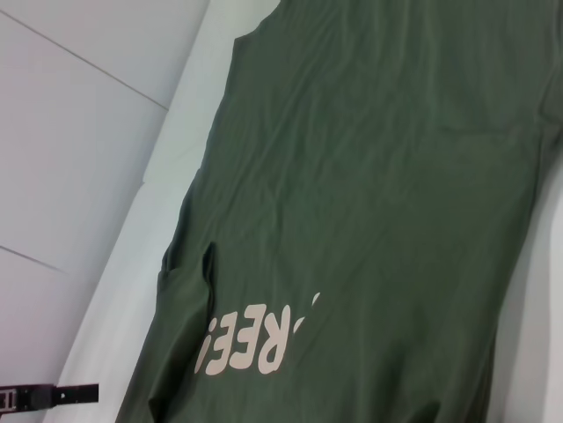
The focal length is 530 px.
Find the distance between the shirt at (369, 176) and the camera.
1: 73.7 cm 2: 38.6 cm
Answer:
2
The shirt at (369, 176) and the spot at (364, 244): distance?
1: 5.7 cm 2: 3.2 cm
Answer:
1
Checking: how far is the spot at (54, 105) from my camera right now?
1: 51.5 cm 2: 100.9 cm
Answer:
2
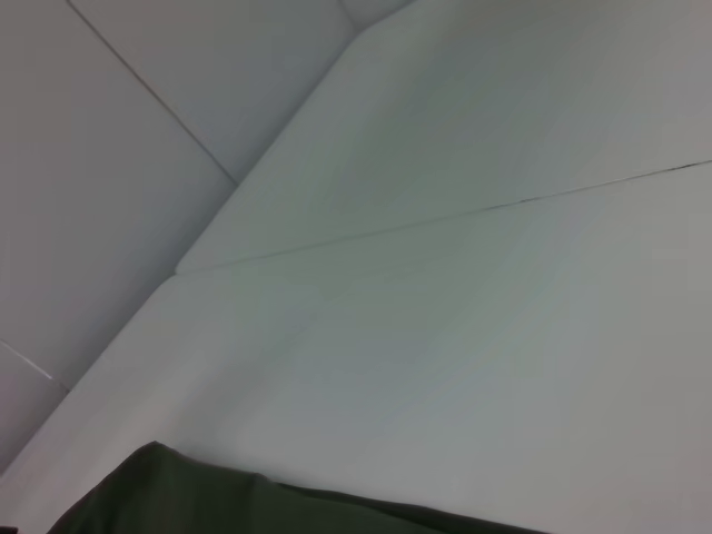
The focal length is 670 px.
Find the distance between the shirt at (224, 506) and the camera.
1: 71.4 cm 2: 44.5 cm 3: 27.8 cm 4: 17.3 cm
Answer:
2
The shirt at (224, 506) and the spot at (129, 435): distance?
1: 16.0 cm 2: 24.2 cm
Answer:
2
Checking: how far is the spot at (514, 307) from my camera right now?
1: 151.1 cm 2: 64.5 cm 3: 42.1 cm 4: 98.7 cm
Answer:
3
